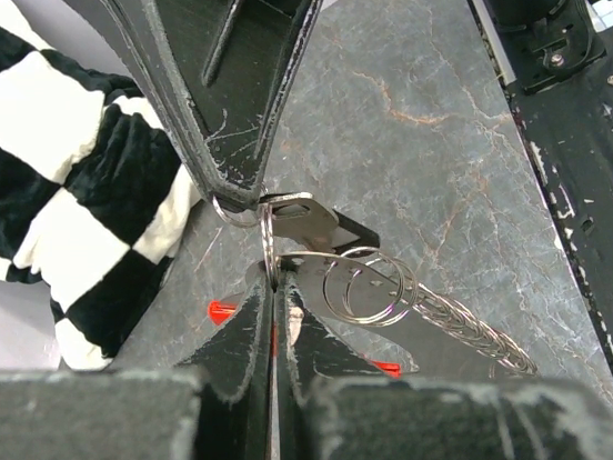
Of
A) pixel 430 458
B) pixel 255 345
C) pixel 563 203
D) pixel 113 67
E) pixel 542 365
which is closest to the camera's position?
pixel 430 458

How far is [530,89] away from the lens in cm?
44.2

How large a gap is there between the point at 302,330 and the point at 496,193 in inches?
14.26

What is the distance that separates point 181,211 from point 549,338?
457 mm

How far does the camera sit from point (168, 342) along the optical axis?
23.16 inches

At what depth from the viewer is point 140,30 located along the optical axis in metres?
0.134

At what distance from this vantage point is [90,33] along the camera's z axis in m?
0.810

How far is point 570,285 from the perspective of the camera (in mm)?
351

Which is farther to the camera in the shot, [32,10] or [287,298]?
[32,10]

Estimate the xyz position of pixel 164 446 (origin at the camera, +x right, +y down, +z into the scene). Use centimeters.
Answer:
(-0.9, 1.4, 3.1)

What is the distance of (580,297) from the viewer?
1.126 feet

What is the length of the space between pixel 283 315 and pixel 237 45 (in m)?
0.086

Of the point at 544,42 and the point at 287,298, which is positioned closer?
the point at 287,298

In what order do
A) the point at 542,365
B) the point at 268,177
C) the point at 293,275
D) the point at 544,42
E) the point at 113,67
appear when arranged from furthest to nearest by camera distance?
the point at 113,67, the point at 268,177, the point at 544,42, the point at 542,365, the point at 293,275

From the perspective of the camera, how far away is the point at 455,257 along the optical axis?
0.414m

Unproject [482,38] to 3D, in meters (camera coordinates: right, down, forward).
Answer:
(0.187, -0.205, 0.517)

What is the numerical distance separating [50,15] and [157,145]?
37.6cm

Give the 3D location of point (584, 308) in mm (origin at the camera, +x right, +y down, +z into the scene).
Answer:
(190, 54, 338)

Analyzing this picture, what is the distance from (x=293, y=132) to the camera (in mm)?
641

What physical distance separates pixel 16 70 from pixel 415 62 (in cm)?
50.1

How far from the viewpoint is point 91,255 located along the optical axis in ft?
1.887

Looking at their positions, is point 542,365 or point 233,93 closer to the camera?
point 233,93

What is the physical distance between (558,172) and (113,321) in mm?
532
